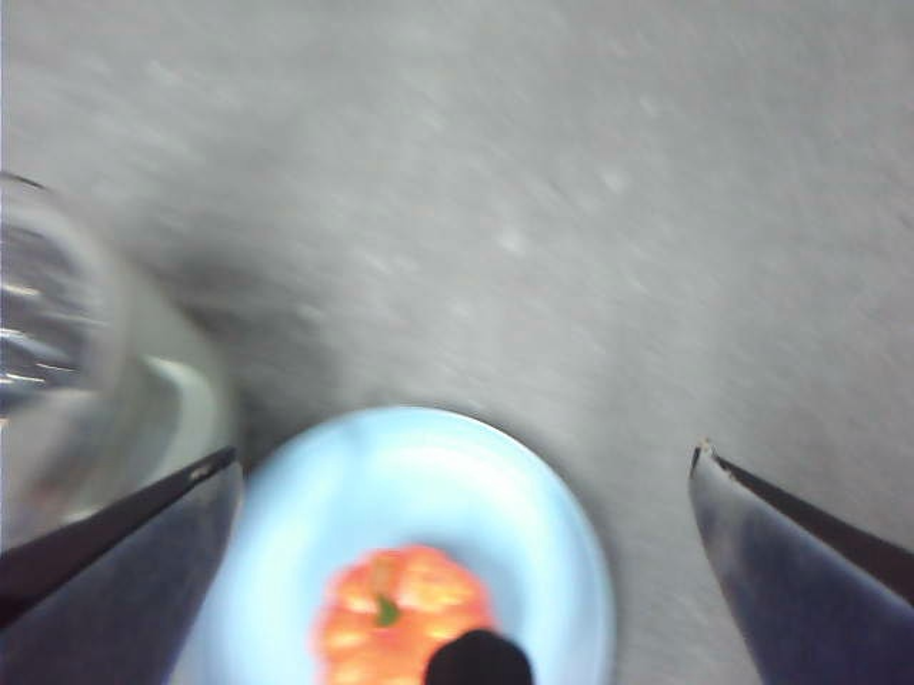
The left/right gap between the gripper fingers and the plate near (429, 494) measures 2.1 cm to the left.
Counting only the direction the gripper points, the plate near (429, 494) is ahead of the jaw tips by 18.2 cm.
